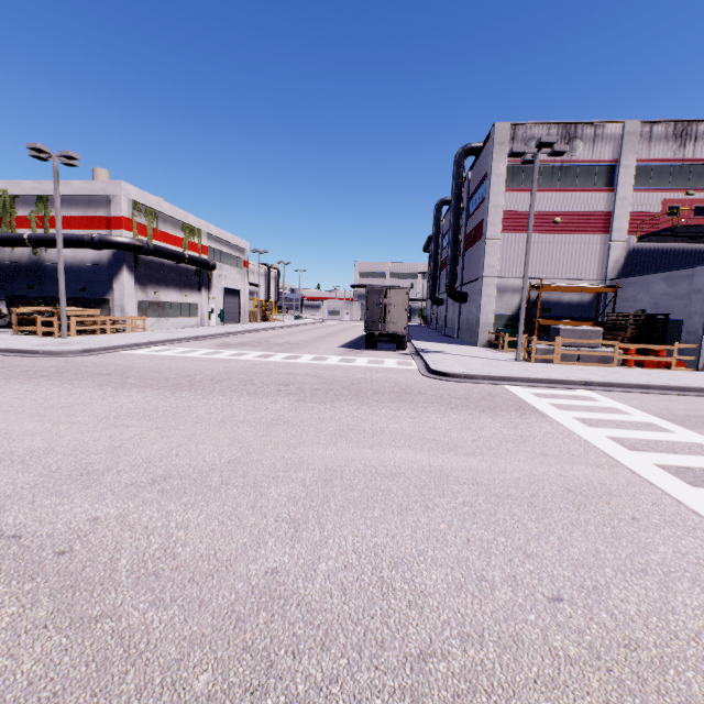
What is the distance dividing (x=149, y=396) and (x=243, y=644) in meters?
8.13

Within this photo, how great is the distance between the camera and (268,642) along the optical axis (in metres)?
2.56

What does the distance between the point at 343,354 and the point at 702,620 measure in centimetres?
1724

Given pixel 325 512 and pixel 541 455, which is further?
pixel 541 455

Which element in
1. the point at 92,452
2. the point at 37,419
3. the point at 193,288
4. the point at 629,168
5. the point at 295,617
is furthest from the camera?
the point at 193,288

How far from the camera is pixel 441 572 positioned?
333 centimetres

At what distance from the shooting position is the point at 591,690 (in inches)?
91.4

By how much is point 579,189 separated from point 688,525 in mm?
25570

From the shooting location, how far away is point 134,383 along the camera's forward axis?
35.0ft

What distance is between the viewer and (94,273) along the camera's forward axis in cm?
2677

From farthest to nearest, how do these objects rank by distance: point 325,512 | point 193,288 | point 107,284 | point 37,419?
point 193,288 → point 107,284 → point 37,419 → point 325,512

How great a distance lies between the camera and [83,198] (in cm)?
2620

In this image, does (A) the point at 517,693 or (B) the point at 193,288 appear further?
(B) the point at 193,288

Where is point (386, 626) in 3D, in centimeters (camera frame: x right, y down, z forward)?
(27, 213, 273)

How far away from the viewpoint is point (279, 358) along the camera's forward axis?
17.4 m

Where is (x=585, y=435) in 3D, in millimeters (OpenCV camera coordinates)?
(4978, 1769, 7496)

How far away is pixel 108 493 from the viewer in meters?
4.48

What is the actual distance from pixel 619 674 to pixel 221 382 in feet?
35.5

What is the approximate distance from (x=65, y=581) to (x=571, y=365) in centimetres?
1885

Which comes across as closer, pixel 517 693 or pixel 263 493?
pixel 517 693

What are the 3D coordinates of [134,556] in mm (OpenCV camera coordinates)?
(-2091, 1964, 3389)

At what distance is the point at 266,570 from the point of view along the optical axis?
3.27 m

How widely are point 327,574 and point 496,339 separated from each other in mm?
23529
